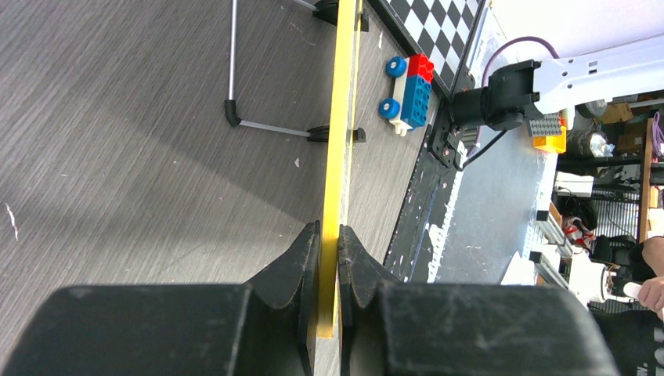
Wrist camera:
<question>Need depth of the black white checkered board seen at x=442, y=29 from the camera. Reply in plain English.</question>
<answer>The camera is 21.5 inches from the black white checkered board seen at x=442, y=29.</answer>
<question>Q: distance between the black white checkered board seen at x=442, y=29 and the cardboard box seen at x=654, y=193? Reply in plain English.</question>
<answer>Around 117.4 inches.</answer>
